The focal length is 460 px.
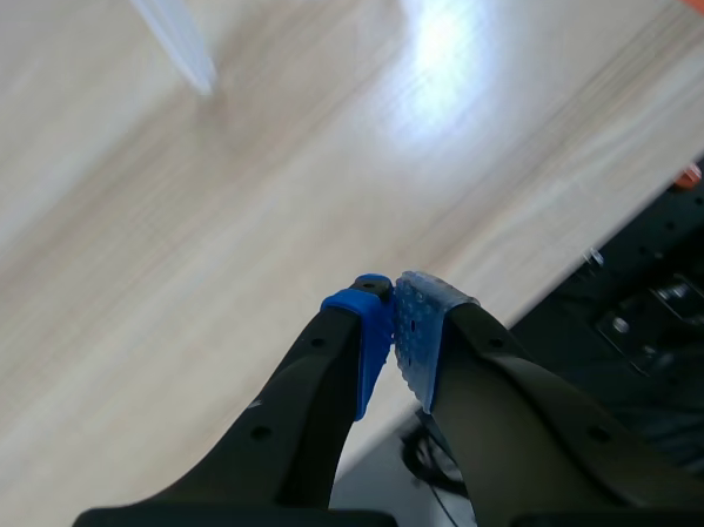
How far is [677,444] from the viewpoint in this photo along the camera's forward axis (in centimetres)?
33.6

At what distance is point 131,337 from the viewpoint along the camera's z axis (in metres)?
0.230

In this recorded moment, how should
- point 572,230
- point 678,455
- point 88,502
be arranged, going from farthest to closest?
point 678,455 → point 88,502 → point 572,230

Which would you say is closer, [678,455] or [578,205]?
[578,205]

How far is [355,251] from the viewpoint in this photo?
210 millimetres

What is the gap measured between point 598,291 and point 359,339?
1.106ft

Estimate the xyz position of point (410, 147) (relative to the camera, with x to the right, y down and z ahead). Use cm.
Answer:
(2.7, -5.3, 21.3)

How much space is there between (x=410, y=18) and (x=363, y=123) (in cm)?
5.7

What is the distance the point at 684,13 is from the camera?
19.5 centimetres

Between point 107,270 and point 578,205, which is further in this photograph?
point 107,270

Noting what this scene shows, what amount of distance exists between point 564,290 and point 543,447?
13.75 inches

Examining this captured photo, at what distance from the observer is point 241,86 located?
24.0 centimetres

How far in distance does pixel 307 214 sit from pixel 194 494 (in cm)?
17.0

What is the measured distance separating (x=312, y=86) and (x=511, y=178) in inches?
4.22

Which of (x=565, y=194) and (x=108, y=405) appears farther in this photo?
(x=108, y=405)

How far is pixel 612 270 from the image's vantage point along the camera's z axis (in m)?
0.375

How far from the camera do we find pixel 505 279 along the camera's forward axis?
19.3 cm

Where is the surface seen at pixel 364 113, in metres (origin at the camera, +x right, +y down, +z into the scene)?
(0.006, -0.072, 0.221)

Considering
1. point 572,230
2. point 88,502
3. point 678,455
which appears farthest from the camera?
point 678,455

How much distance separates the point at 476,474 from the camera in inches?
3.47

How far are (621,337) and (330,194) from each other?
11.21 inches

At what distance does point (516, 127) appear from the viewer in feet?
0.666

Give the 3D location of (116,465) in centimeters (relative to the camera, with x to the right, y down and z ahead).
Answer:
(-11.4, 9.8, 22.1)
